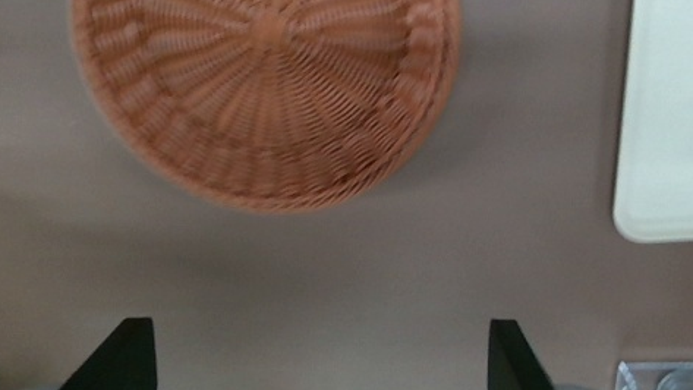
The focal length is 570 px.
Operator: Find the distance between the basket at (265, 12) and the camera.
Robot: The camera is separated from the basket at (265, 12) by 0.462m.
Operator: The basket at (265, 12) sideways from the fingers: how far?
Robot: With respect to the gripper tips, the lateral displacement of the basket at (265, 12) is 0.070m to the left.
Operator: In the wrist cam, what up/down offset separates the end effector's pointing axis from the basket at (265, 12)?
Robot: In the end effector frame, the vertical misalignment between the approach axis and the basket at (265, 12) is 0.109m up.
